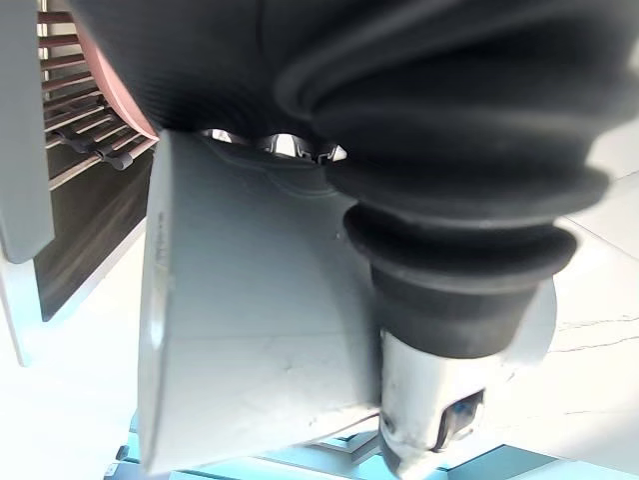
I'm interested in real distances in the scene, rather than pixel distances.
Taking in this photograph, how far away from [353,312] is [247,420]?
34 mm

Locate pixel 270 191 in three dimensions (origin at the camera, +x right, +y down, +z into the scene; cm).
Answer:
(-1.5, -1.5, 7.9)

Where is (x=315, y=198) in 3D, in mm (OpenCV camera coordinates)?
(-4, -14, 83)

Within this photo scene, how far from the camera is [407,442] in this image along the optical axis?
0.081m

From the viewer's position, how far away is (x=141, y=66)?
62 mm

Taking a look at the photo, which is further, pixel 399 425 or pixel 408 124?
pixel 399 425

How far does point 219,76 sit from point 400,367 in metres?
0.076

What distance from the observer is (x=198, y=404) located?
2.44 inches

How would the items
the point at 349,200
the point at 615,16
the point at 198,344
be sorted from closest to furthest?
1. the point at 615,16
2. the point at 198,344
3. the point at 349,200

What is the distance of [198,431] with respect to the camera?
6.3 cm

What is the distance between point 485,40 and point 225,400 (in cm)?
7.6

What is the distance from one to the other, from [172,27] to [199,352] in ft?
0.197

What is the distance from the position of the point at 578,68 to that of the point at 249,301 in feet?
0.221

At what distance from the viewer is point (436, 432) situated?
3.00 inches

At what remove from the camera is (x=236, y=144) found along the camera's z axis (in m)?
0.087

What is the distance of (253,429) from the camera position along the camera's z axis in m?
0.068

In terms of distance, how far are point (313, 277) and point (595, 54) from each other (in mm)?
62

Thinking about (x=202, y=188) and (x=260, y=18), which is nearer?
(x=260, y=18)

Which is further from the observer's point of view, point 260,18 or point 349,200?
point 349,200

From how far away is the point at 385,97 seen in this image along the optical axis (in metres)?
0.045

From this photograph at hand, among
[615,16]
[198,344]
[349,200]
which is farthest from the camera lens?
[349,200]

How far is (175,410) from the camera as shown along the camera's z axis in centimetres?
6.1

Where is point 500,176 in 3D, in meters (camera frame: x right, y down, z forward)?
(0.026, -0.011, 0.046)
